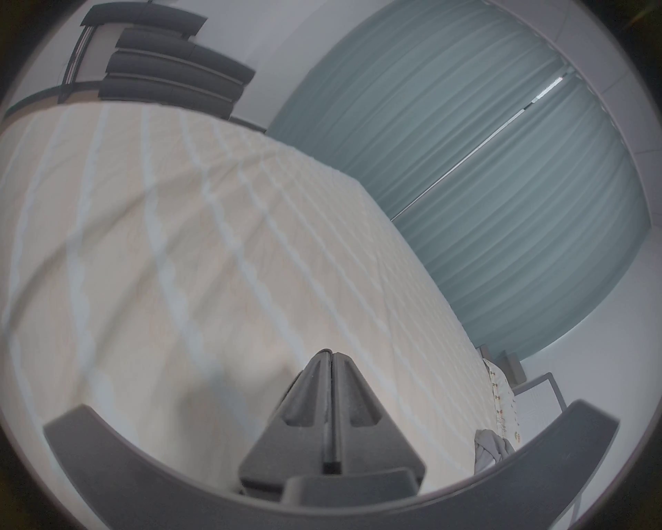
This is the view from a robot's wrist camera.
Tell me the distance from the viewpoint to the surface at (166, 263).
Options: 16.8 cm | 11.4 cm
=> 11.4 cm
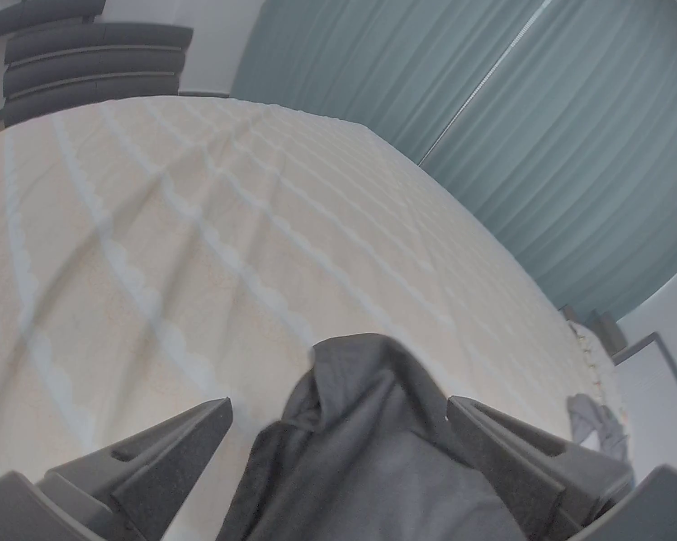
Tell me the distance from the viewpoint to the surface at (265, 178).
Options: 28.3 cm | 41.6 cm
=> 28.3 cm
